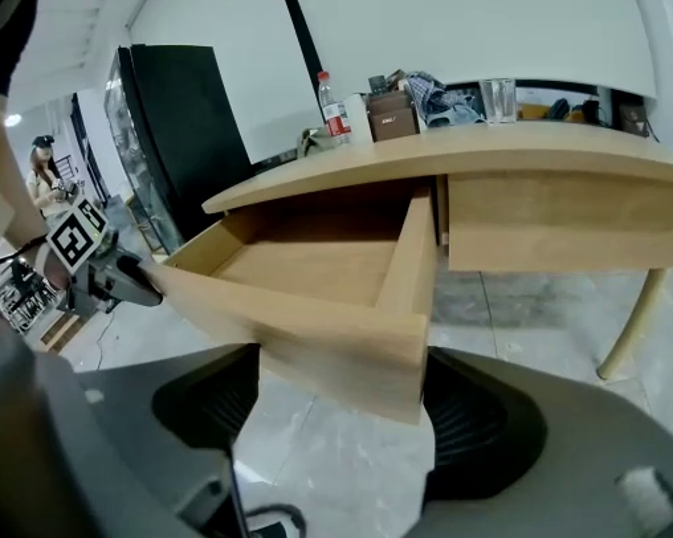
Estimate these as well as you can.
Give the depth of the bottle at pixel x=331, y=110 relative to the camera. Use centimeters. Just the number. 45.2
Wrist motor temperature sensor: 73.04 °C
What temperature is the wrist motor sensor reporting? The wrist motor sensor is reporting 73.04 °C.
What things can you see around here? I can see a wooden desk with an open drawer, a plastic bottle, a clear glass, a brown box, some bunched-up fabric, a tall black cabinet-like object, a black-and-white square marker and a person in the background.
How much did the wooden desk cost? I can't tell the desk's price from a photo.
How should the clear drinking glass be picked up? Grip it gently around the sides and keep it upright, since it could break if squeezed or dropped.
